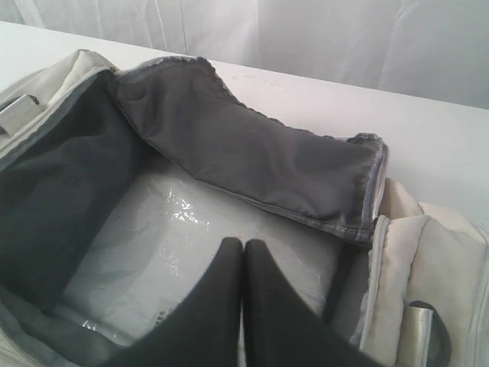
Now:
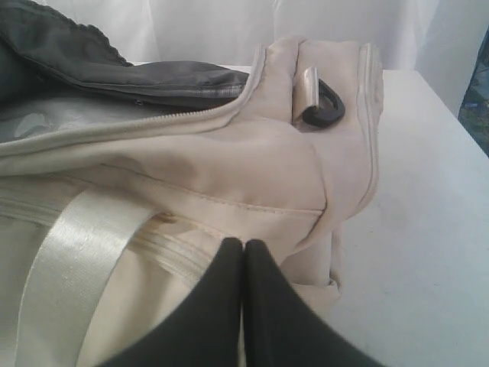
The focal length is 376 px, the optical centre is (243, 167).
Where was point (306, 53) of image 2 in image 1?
[423, 257]
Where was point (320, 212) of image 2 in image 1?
out of view
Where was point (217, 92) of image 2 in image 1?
[321, 225]
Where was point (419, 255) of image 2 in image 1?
out of view
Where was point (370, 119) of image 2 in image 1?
out of view
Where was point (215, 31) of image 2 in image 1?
[322, 35]
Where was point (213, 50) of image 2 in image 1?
[317, 52]
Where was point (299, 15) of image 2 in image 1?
[424, 32]
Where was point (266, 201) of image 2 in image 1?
out of view
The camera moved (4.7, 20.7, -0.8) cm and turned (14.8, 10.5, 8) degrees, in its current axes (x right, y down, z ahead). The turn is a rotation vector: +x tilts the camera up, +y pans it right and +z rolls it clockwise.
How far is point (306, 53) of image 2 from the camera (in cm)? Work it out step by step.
In image 1: (423, 257)
Lens distortion: small
Without the rotation = (423, 257) rotated by (-14.8, -10.5, -8) degrees = (374, 335)
Parallax in y = 335 - 53 = 282 px
Pixels from centre = 335 - 167 = 168 px
Depth = (focal length × move down - pixels from centre × move ahead) / parallax = (376 × 20.7 - 168 × (-0.8)) / 282 = (7783.2 - (-134.4)) / 282 = 7917.6 / 282 = 28.1 cm
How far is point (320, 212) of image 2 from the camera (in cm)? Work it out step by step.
In image 1: out of view, so can't triangulate
Depth by eye ≈ 16.6 cm
